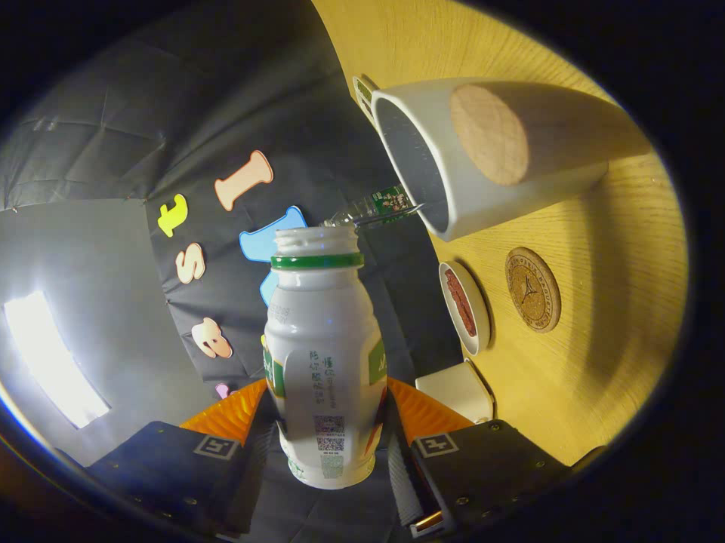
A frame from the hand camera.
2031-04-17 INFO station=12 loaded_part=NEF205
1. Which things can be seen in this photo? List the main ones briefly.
A bottle, a pale cup-like container, a round coaster, colourful letters, a wooden surface and gripper jaws
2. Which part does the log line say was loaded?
The log line says part NEF205 was loaded.
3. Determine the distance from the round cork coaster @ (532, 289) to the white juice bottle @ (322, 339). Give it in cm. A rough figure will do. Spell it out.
twenty centimetres
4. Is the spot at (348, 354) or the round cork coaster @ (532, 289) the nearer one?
the spot at (348, 354)
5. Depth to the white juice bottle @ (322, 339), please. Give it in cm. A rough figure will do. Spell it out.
nine centimetres
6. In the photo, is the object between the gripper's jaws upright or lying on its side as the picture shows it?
It appears upright in the picture.
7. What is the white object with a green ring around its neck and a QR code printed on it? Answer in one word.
Bottle
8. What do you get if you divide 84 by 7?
Twelve
